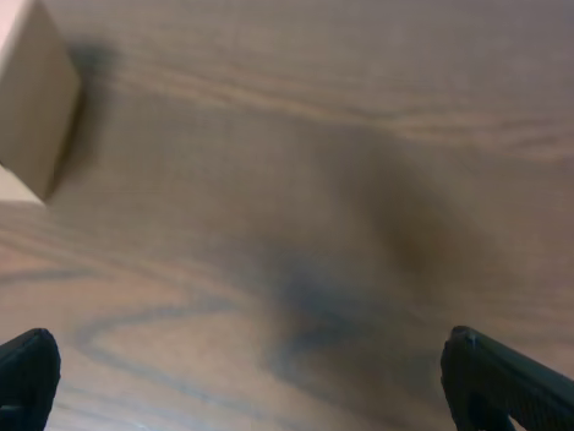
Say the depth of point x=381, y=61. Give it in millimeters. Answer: Approximately 409mm.
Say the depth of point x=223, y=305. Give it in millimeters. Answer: Approximately 288mm.
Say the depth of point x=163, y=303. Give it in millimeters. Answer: Approximately 284mm.
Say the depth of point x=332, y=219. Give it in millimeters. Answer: Approximately 327mm.
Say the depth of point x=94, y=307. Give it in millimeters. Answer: Approximately 277mm.
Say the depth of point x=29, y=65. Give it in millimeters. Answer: Approximately 267mm.
